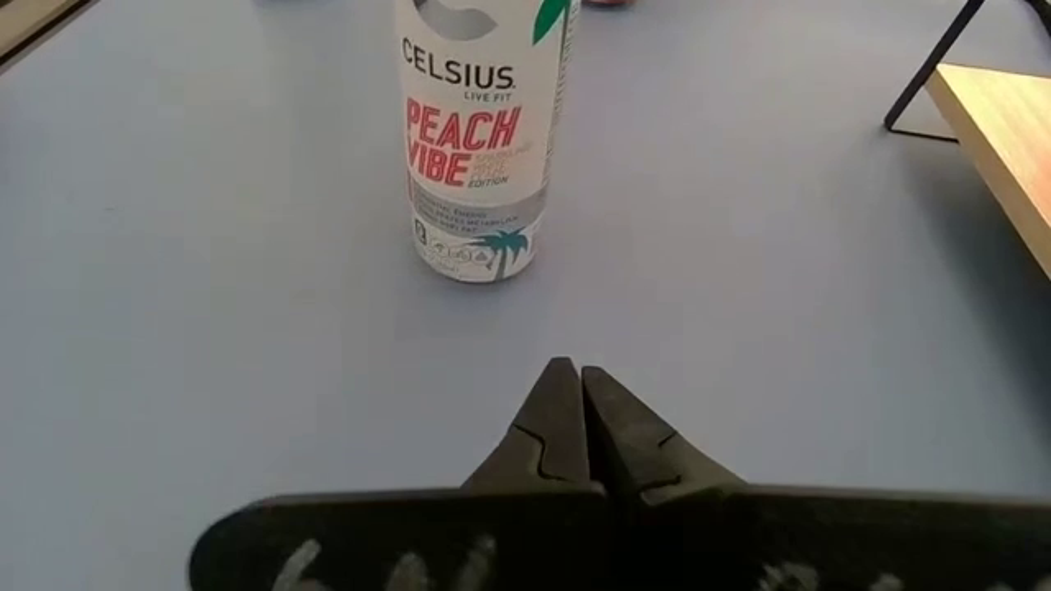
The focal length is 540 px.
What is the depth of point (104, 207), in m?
0.238
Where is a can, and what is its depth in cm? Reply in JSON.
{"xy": [478, 133], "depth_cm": 16.9}
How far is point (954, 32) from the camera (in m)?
0.300
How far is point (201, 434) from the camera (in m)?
0.182
